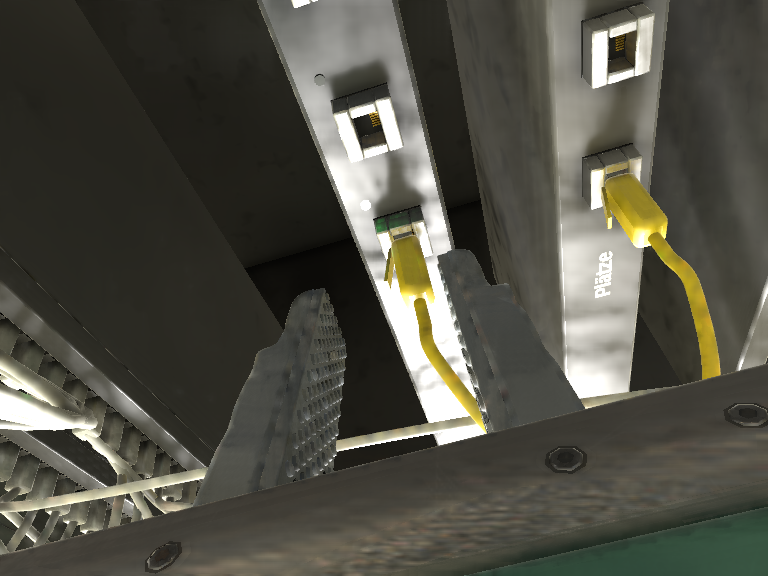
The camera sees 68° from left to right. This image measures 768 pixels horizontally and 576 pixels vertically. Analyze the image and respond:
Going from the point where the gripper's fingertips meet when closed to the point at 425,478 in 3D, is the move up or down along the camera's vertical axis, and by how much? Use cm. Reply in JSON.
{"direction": "down", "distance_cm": 1.8}

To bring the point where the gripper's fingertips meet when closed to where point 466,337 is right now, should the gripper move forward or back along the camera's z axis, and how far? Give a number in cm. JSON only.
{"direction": "back", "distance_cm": 6.2}

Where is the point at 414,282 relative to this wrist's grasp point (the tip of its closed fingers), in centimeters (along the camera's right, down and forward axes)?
(1.0, -0.7, 4.3)

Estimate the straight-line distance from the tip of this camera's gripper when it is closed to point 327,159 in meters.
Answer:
0.077

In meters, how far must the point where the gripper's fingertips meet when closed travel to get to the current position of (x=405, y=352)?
0.147

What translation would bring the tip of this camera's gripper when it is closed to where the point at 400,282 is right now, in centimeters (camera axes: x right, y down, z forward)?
(0.5, -0.7, 4.6)

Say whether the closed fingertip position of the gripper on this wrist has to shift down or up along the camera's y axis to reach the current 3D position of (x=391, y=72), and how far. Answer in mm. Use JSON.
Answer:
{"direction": "up", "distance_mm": 84}

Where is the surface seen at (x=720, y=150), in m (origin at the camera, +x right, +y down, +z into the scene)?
(0.201, -0.082, 0.338)

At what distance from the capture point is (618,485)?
0.060 m

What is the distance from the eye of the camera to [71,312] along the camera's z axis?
0.296 m

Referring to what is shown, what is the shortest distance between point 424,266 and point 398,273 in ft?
0.037

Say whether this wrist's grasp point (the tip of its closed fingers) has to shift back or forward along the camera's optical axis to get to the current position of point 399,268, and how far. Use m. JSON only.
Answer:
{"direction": "forward", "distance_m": 0.051}

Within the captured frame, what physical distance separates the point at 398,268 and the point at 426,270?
12 millimetres

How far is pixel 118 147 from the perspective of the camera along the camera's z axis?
15.51 inches

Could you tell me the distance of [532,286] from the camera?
0.397 m

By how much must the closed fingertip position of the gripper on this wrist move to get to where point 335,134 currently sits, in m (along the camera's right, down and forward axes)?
(-0.021, -0.066, 0.038)

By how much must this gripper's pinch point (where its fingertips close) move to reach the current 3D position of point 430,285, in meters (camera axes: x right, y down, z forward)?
(0.017, -0.006, 0.043)

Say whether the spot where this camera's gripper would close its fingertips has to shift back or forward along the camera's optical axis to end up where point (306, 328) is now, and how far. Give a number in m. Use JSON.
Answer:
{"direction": "back", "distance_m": 0.031}

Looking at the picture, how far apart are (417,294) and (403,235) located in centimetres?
3.5

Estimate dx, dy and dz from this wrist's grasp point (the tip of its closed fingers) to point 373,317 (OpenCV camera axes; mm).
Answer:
(-17, 36, 603)
